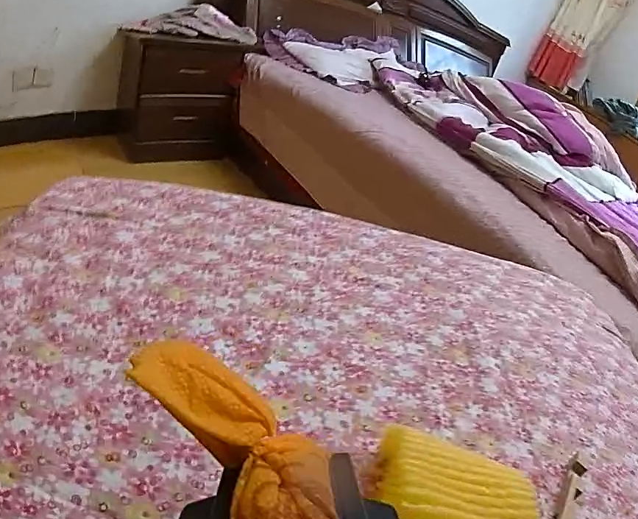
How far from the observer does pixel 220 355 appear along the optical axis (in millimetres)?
228

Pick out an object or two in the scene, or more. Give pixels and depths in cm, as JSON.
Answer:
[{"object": "pink floral bedspread", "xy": [168, 303], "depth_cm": 25.2}]

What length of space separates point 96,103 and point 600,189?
6.949 feet

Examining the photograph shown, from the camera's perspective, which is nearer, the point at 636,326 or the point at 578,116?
the point at 636,326

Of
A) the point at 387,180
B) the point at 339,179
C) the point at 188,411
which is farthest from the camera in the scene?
the point at 339,179

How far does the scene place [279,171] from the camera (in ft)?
5.12

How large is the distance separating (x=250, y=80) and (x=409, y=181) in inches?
34.66

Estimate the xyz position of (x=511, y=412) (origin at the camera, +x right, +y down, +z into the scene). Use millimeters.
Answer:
(123, 92, 256)

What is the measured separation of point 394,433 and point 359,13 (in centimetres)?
230.0

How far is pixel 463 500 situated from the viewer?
0.488ft

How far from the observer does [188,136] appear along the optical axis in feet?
5.67

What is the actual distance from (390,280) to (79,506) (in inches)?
10.29

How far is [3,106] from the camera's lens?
1482 millimetres

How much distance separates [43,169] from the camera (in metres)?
1.47

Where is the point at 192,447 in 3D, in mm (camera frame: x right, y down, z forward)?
(-55, 80, 178)

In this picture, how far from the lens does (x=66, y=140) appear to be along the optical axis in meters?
1.72

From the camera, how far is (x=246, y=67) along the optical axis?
5.428 ft

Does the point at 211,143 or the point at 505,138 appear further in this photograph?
the point at 211,143
